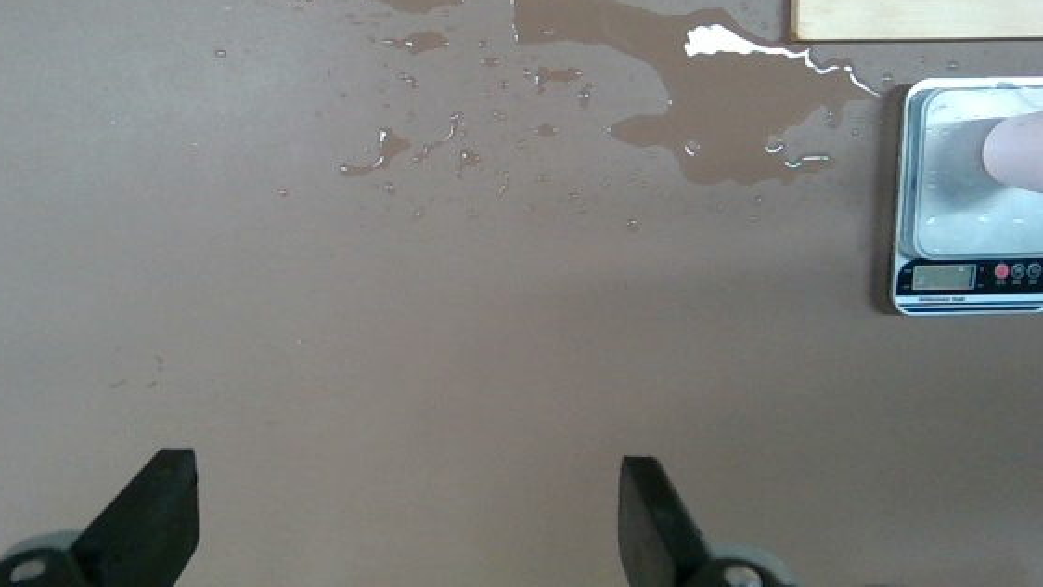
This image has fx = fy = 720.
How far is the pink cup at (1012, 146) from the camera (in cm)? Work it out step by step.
Actual size ≈ 5.5 cm
Edges: (1012, 117), (1012, 186)
Apparent size = 186 - 117 = 69 px
Distance = focal length * actual size / apparent size = 720 * 5.5 / 69 = 57.4 cm
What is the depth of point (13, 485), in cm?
65.9
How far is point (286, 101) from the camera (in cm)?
61.4
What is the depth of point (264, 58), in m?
0.608
